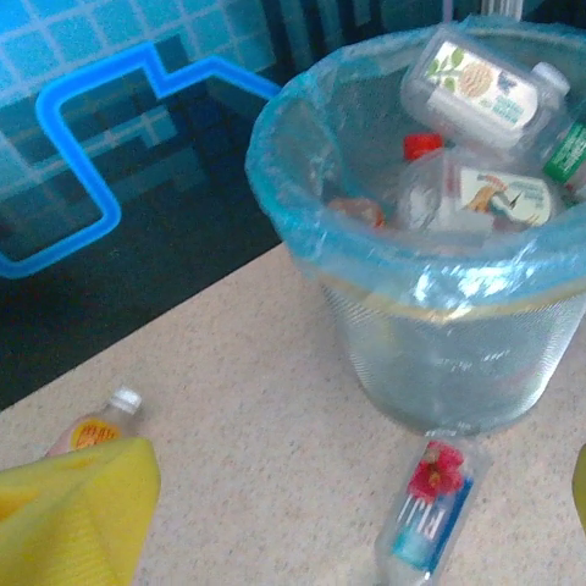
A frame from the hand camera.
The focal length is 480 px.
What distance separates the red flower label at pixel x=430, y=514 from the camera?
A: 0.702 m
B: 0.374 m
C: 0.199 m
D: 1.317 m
B: 0.374 m
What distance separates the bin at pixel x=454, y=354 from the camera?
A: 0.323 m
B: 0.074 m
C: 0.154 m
A: 0.323 m
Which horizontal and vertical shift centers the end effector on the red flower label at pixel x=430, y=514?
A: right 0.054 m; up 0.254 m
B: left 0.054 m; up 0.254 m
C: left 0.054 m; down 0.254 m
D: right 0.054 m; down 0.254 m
D: right 0.054 m; down 0.254 m
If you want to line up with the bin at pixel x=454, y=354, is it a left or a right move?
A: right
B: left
A: right
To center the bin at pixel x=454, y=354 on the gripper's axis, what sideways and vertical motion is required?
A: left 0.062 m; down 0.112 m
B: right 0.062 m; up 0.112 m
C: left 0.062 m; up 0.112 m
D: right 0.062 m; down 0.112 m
D: right 0.062 m; down 0.112 m
